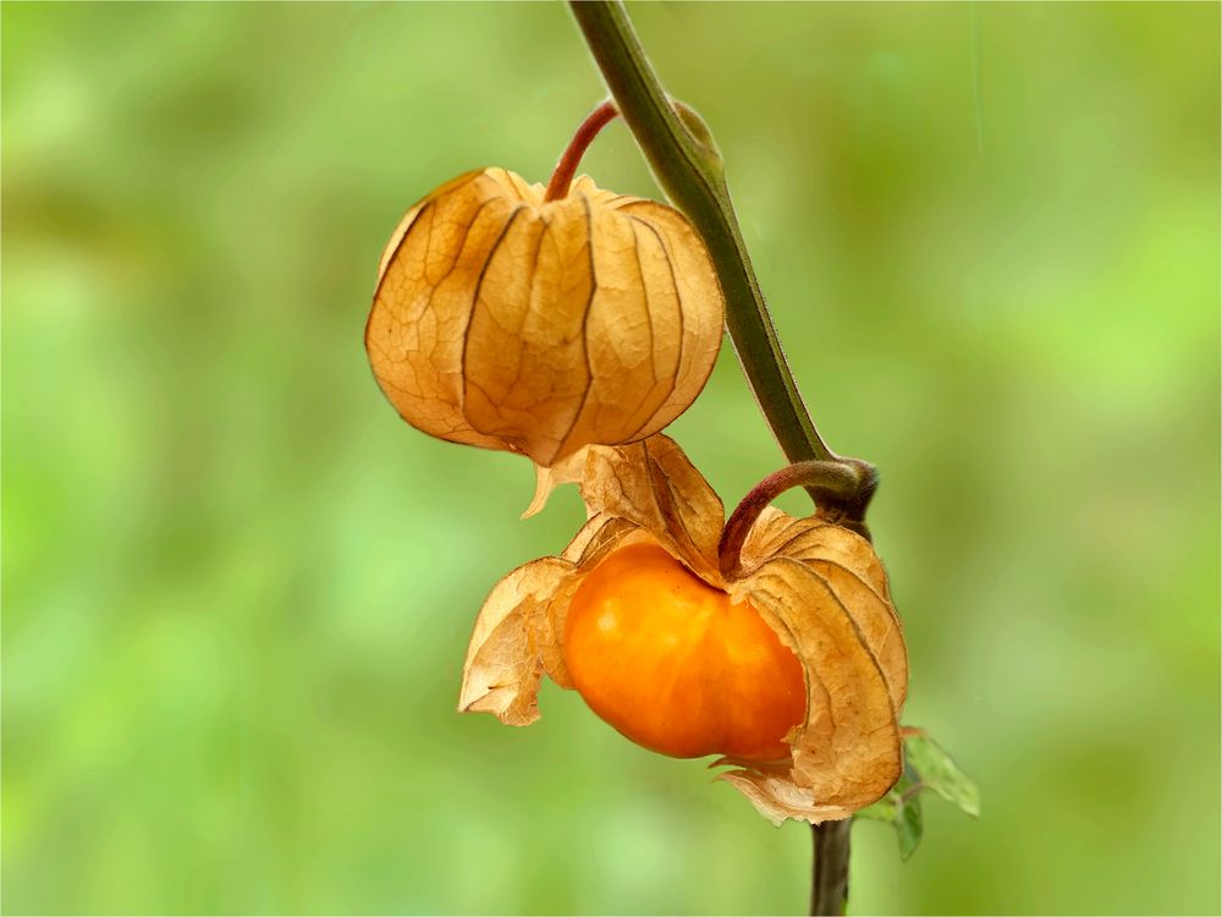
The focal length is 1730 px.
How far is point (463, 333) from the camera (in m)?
0.117
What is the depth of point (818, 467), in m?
0.128
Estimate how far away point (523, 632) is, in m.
0.139
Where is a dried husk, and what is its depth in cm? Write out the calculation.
Position in the image: (771, 578)
Edges: (526, 564), (903, 699)
Apparent size = √((903 − 526)² + (699 − 564)²) = 400 px
True size ≈ 3.0 cm
Distance = focal length × true size ÷ apparent size = 1730 × 3.0 ÷ 400 = 13.0 cm
